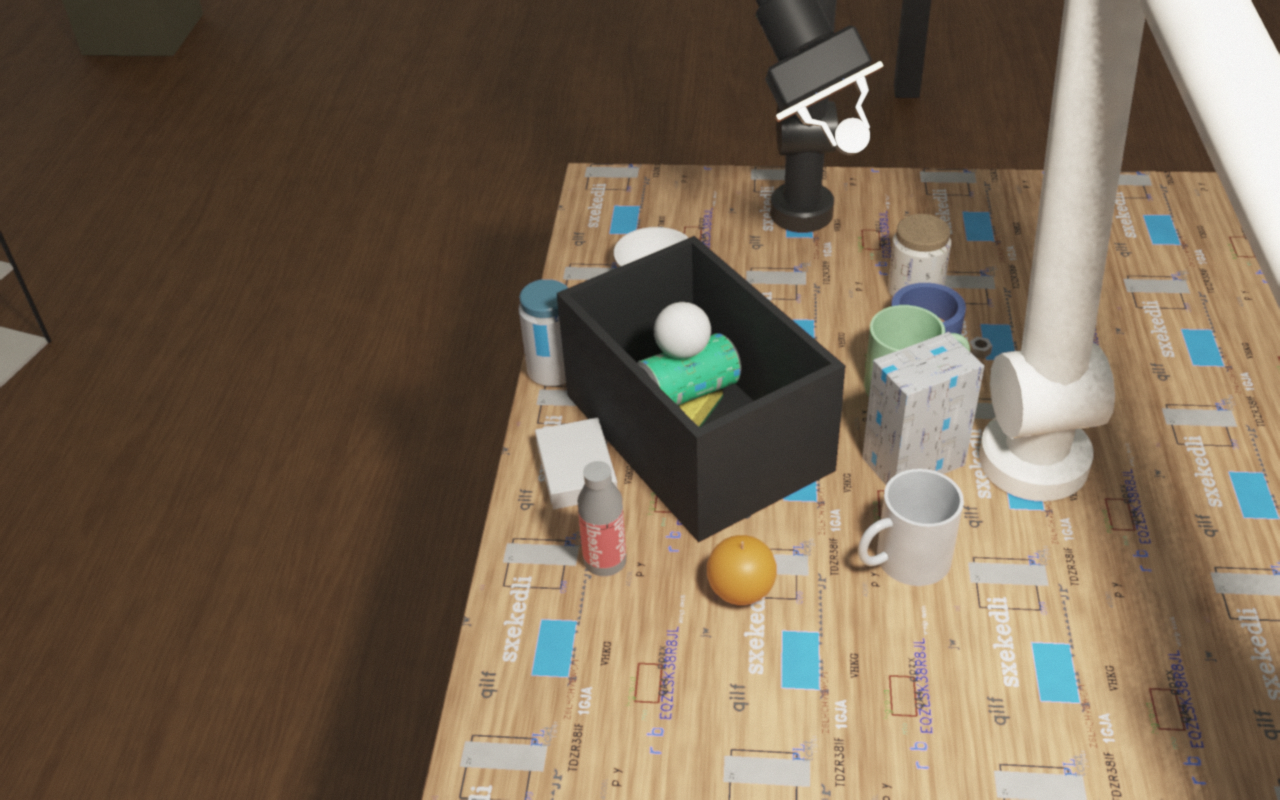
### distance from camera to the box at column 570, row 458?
1.5 meters.

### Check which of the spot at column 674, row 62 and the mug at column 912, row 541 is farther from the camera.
The spot at column 674, row 62.

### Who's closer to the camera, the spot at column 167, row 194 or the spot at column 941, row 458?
The spot at column 941, row 458.

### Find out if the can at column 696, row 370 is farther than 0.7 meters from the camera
Yes.

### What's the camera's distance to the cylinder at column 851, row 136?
1.5 meters.

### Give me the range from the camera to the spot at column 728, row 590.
1.4 meters.

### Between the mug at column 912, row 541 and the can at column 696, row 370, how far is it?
0.3 meters.

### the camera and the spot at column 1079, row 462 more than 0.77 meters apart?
Yes.

